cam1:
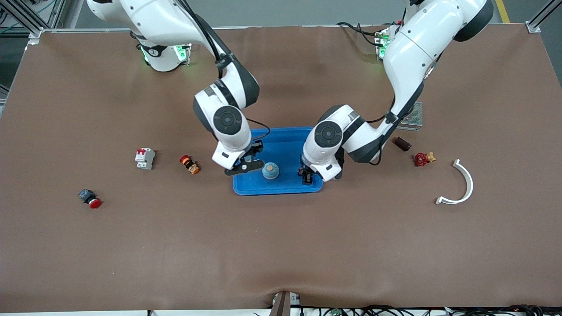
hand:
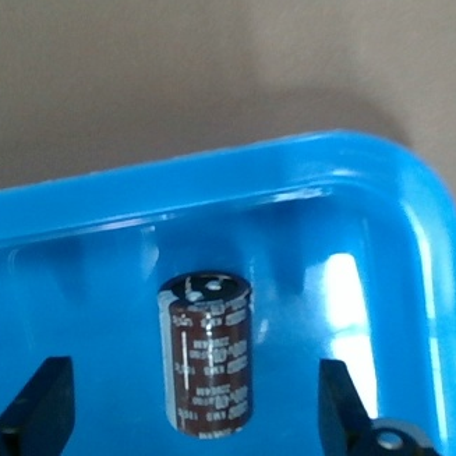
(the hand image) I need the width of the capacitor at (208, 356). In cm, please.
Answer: 2.8 centimeters.
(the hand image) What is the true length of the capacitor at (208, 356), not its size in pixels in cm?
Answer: 5.2 centimeters.
